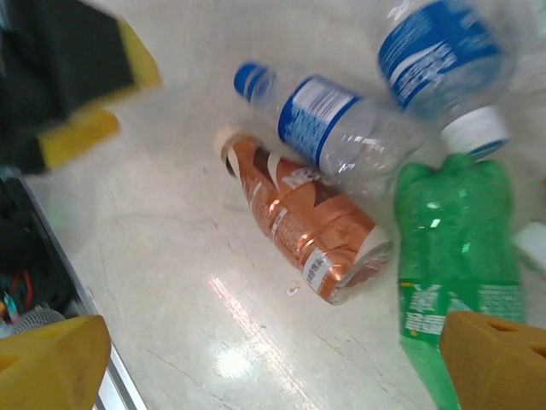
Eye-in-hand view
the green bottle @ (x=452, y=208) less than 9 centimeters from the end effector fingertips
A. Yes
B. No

B.

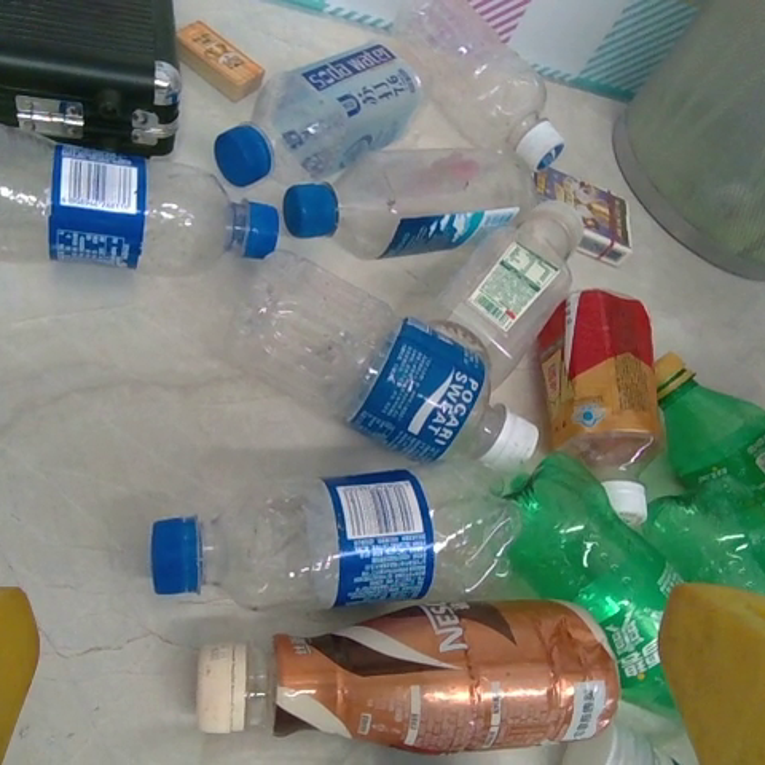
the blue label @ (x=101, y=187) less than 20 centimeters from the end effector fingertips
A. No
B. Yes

A.

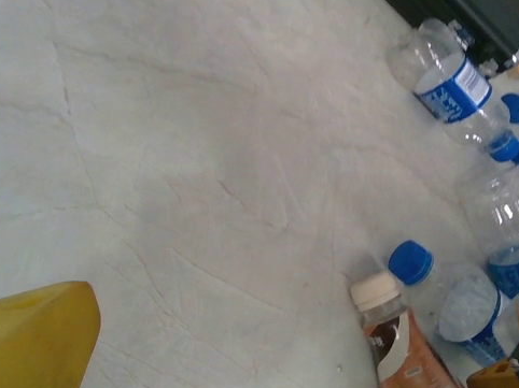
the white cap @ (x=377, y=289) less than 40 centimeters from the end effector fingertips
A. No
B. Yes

B.

